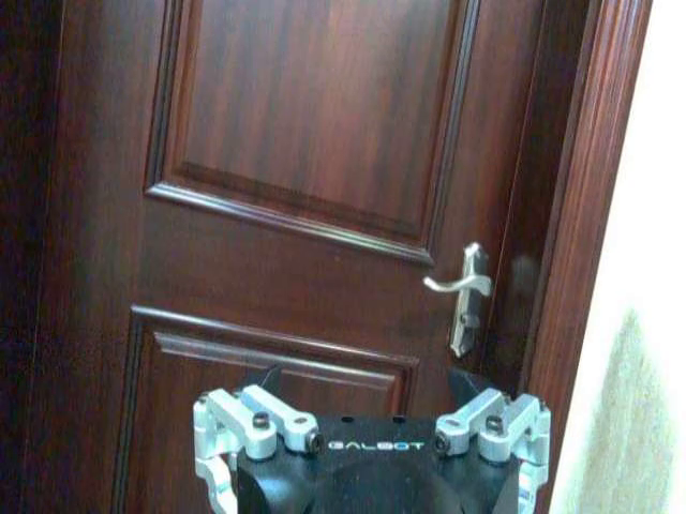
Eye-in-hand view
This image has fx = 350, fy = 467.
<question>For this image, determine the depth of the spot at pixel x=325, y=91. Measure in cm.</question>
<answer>53 centimetres.</answer>
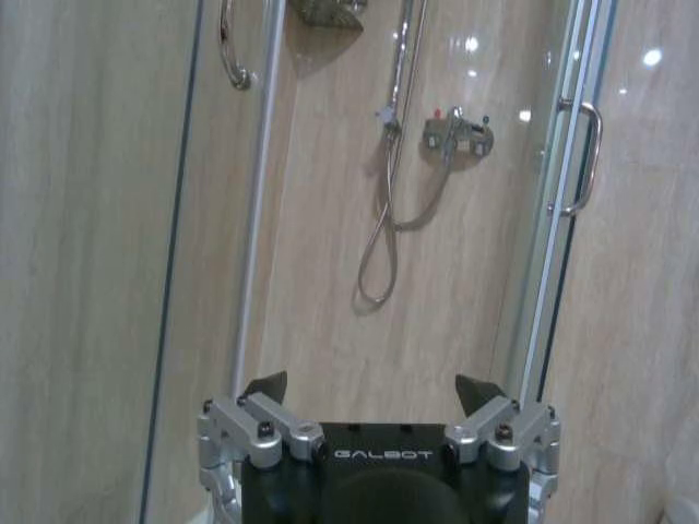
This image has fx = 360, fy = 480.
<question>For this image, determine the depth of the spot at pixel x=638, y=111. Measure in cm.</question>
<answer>96 centimetres.</answer>
